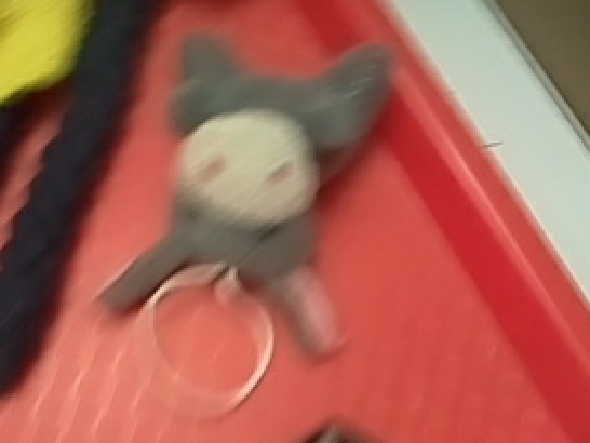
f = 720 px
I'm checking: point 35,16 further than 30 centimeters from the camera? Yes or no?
no
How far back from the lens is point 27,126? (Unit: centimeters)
around 22.6 centimeters
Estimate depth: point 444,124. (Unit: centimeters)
around 23.1 centimeters
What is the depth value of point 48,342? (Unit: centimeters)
around 20.4 centimeters
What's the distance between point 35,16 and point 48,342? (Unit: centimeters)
around 10.2 centimeters
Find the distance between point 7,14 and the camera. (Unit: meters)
around 0.224 meters
